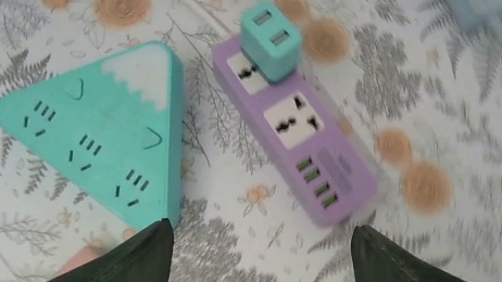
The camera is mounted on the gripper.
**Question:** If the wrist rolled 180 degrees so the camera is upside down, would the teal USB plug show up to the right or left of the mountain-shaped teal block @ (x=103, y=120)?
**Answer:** left

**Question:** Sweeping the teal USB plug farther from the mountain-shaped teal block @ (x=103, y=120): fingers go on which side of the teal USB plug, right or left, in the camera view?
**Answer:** left

